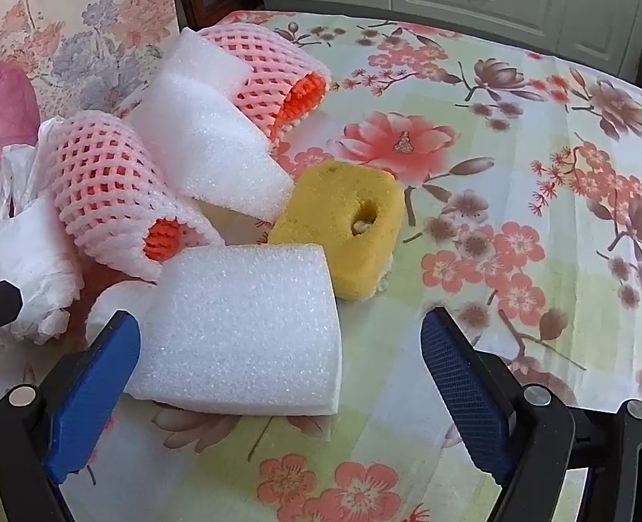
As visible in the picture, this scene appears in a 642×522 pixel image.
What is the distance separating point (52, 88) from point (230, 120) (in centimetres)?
45.1

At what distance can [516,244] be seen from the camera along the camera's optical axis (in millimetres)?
199

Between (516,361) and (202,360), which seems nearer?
(202,360)

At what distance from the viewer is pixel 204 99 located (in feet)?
0.54

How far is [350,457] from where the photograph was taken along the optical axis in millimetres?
152

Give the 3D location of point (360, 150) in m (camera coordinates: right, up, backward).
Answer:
(0.026, 0.070, -0.245)

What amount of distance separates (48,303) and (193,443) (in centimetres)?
9.4

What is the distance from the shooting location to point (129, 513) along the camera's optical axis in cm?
13.8

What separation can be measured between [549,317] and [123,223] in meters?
0.20

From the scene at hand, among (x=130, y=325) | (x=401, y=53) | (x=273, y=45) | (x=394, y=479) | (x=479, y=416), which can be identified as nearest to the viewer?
(x=479, y=416)

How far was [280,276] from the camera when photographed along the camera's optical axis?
0.13 metres

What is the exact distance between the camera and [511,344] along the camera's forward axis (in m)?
0.17

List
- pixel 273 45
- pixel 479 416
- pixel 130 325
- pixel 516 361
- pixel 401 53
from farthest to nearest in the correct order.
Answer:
pixel 401 53, pixel 273 45, pixel 516 361, pixel 130 325, pixel 479 416

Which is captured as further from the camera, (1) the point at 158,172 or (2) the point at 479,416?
(1) the point at 158,172

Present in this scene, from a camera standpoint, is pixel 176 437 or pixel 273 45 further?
pixel 273 45

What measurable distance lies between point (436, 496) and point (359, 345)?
0.259 feet

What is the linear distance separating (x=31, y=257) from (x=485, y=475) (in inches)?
9.15

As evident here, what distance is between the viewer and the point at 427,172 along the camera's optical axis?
0.23m

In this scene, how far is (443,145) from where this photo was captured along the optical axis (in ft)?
0.80

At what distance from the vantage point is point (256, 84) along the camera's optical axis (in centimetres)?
21.8

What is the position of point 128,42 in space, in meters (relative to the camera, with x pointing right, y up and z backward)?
(-0.305, 0.345, -0.504)

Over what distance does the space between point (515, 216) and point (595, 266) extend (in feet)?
0.19

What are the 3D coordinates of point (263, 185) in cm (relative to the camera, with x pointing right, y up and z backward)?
(-2.5, 3.3, -17.0)
